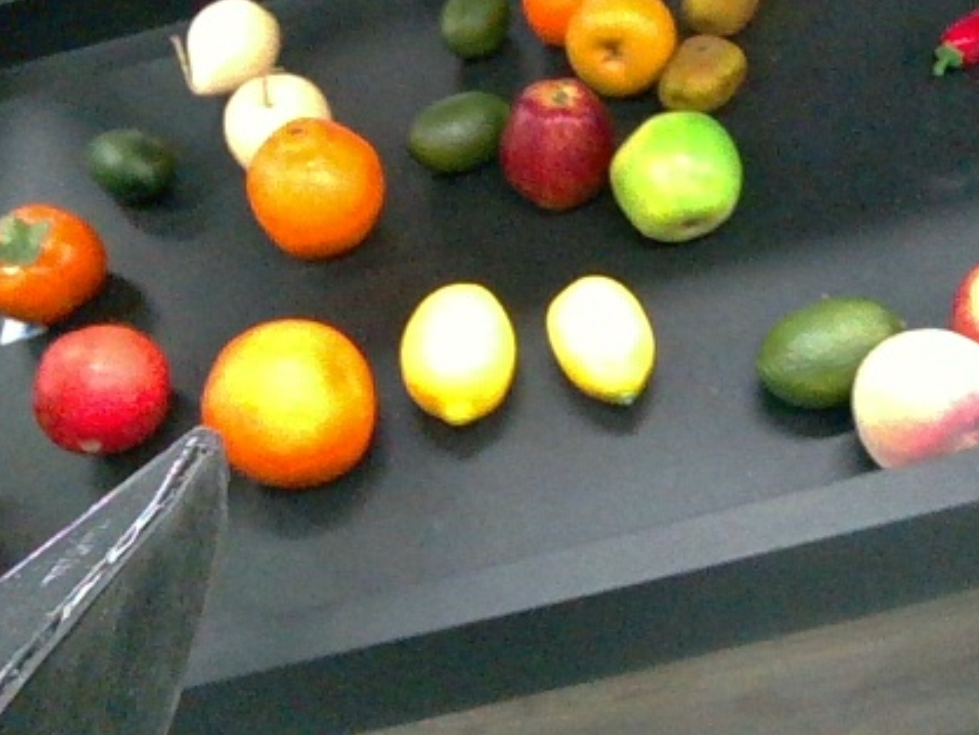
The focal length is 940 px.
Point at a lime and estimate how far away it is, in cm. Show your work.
Position in the image: (827, 353)
Opposite edges: (783, 404), (858, 297)
Span in pixels = √((858 - 783)² + (404 - 297)²) = 131 px
True span ≈ 7.3 cm
Depth = focal length × true span / span in pixels = 940 × 7.3 / 131 = 52.4 cm
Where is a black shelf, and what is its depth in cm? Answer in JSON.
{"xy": [898, 132], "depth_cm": 66.4}
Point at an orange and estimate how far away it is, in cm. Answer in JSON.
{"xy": [289, 405], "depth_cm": 51.2}
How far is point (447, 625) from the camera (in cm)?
41.7
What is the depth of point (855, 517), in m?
0.413
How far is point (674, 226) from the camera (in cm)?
60.3
